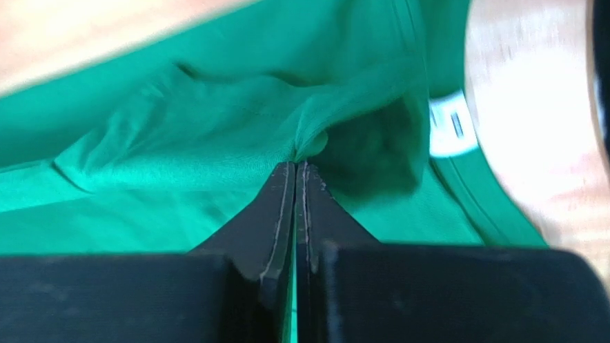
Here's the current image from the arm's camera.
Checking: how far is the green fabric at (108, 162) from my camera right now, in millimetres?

It's roughly 294 millimetres from the lens.

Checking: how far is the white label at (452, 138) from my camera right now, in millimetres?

It's roughly 239 millimetres from the lens.

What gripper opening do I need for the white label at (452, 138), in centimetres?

Looks like 2.2 centimetres.

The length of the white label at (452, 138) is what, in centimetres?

I make the white label at (452, 138) about 3.2 centimetres.

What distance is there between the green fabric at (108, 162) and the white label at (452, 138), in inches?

I get 8.5 inches.

